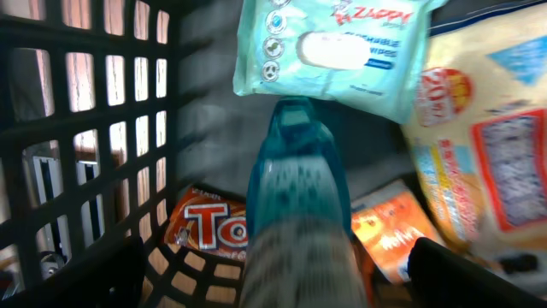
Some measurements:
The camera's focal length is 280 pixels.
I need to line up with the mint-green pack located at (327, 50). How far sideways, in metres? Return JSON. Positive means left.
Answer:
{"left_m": -0.03}
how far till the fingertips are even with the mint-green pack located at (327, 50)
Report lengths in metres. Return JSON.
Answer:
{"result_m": 0.11}
